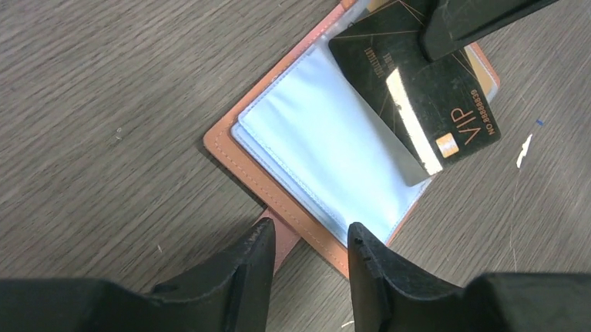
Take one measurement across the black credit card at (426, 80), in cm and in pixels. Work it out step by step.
True size ≈ 5.0 cm
Edges: (375, 110), (467, 57)
Size in pixels = √((467 − 375)² + (110 − 57)²) = 106 px
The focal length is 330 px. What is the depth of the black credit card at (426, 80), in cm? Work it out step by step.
Depth = focal length × true size / size in pixels = 330 × 5.0 / 106 = 15.6 cm
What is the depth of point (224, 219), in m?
0.145
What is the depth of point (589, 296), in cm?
3.3
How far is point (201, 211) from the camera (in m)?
0.141
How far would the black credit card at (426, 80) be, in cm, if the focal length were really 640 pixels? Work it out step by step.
Depth = focal length × true size / size in pixels = 640 × 5.0 / 106 = 30.2 cm
